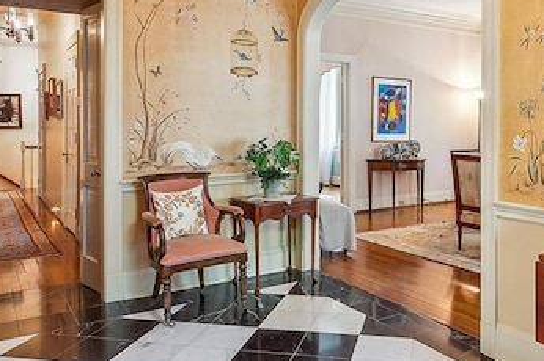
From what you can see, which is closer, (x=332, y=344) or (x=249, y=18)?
(x=332, y=344)

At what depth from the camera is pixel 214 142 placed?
13.9ft

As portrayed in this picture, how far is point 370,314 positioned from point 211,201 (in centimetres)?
146

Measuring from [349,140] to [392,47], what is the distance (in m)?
1.55

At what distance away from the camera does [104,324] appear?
3.52 meters

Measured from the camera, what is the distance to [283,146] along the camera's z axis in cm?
411

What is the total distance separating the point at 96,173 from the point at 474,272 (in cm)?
313

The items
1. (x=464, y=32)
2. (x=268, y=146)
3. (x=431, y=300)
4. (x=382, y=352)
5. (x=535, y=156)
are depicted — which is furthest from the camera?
(x=464, y=32)

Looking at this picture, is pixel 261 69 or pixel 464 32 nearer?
pixel 261 69

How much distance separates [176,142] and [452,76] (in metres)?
5.41

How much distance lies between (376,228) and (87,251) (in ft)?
10.7

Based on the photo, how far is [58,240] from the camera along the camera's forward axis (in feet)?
19.7

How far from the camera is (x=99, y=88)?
3.92 meters

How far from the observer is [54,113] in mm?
7357

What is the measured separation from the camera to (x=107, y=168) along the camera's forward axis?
390 centimetres

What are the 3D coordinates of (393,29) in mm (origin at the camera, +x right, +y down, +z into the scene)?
(1801, -2242, 7190)

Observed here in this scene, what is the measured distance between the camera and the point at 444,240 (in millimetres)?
5326

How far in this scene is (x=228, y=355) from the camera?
2951 millimetres

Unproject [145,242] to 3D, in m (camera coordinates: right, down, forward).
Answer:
(-0.93, 0.45, 4.06)

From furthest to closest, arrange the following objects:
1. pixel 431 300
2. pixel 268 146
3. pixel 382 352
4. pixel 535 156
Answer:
pixel 268 146 → pixel 431 300 → pixel 382 352 → pixel 535 156

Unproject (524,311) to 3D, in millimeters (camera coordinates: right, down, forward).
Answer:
(1302, 676, 2545)

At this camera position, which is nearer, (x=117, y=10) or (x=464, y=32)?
(x=117, y=10)

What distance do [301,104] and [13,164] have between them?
8805 mm
